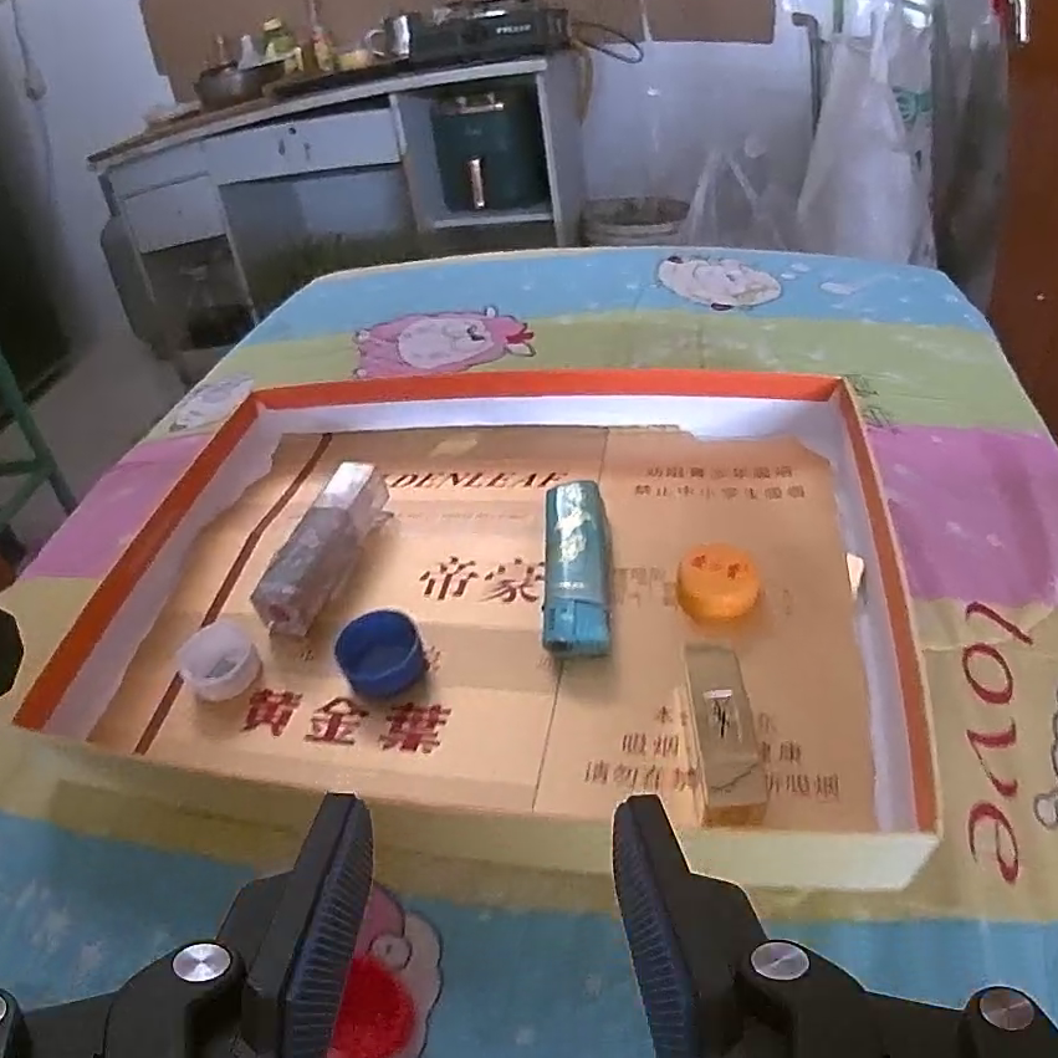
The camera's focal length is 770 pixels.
[request] Tell me how wide the yellow-orange lid is. Report lengths in inches. Tell me briefly.
[reply] That'd be about 1.1 inches.
[request] How wide is the blue cap at <377, 648> from the gripper's point of view (inches)? Tell me briefly.
[reply] Looks like 1.2 inches.
[request] Find the real distance, not the image one, between the blue cap at <377, 648> and the yellow-orange lid at <715, 576>. Report lengths in inches. Tell me briefly.
[reply] ~4.7 inches
[request] camera to the blue cap at <377, 648> distance pls
Report lengths in inches. Tell me briefly.
[reply] About 10.5 inches.
